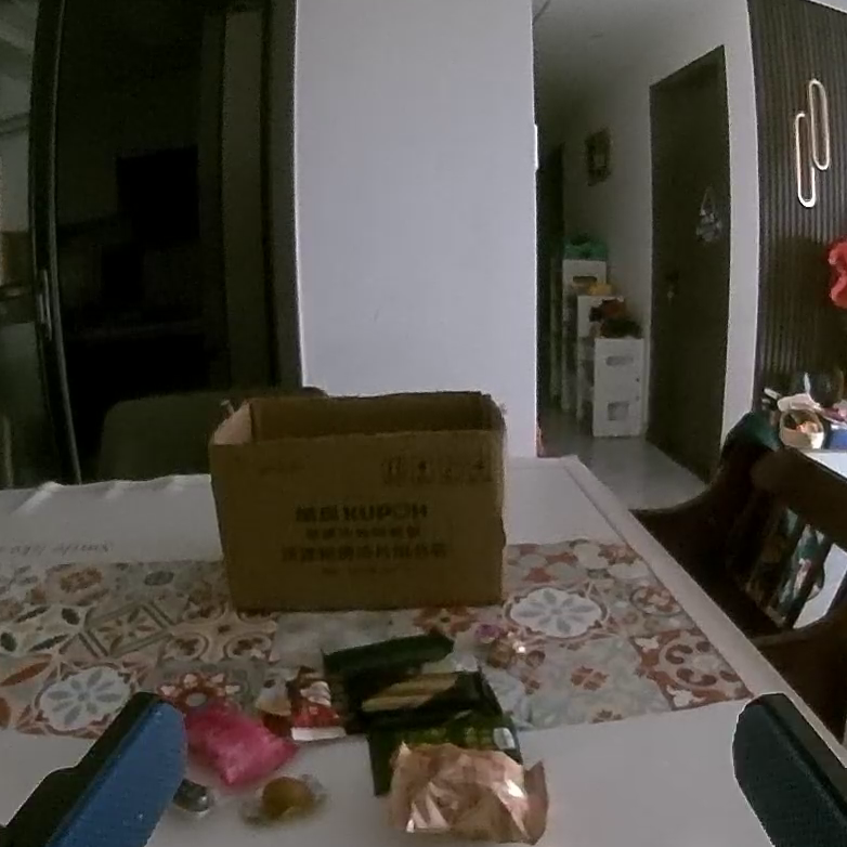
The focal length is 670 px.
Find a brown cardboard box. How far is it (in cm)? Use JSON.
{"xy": [344, 502], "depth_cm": 50.9}
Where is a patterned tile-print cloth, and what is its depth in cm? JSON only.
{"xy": [44, 649], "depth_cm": 47.0}
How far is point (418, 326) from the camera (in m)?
1.629
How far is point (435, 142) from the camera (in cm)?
147.6
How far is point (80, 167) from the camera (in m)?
1.486
